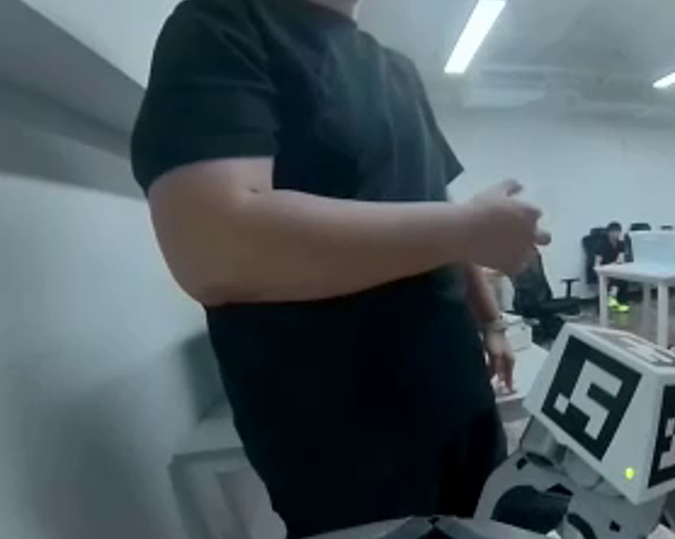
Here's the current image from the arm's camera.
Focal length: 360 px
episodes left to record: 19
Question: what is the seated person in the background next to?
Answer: a white table

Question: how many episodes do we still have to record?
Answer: 19 episodes

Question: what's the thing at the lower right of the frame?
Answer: It's a white block with black-and-white square marker patterns on its faces.

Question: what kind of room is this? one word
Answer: Office

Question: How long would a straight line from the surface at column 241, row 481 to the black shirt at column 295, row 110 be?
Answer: 100.6 cm.

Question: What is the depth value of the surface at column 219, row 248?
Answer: 33.8 cm.

